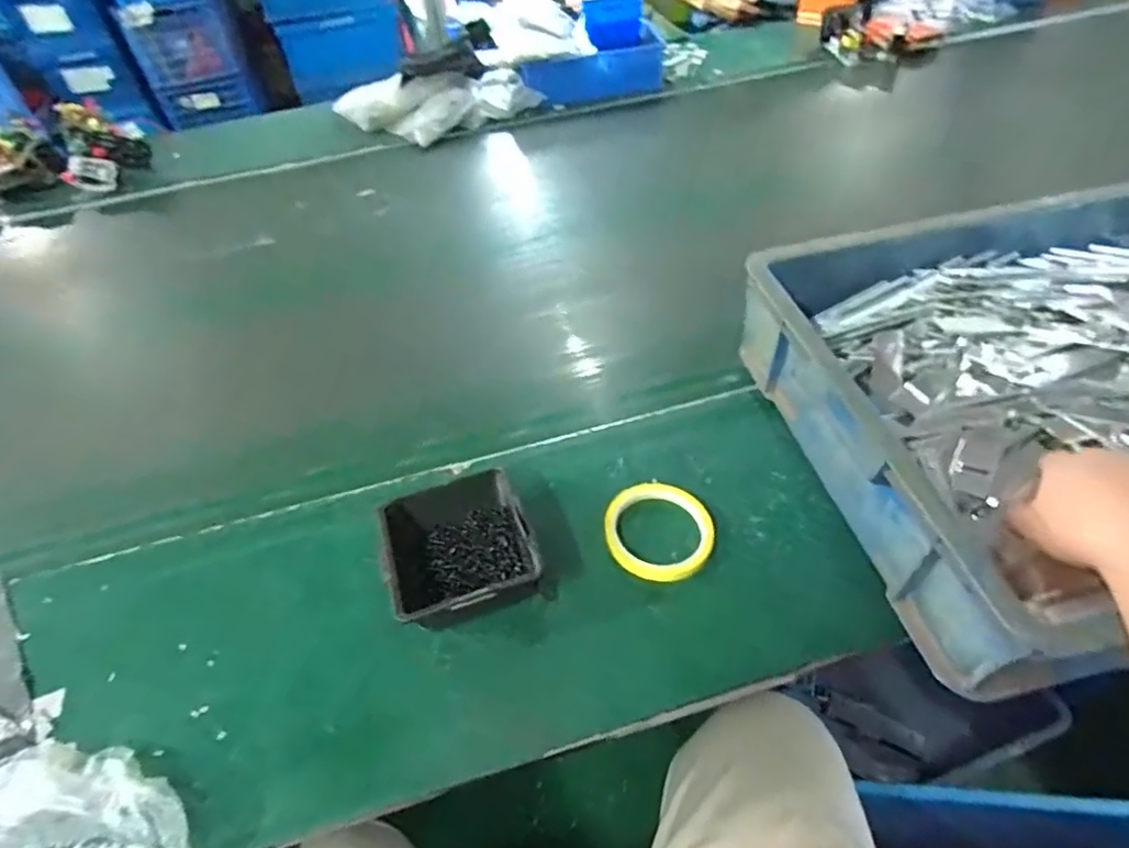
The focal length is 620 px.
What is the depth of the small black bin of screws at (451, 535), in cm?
52.8
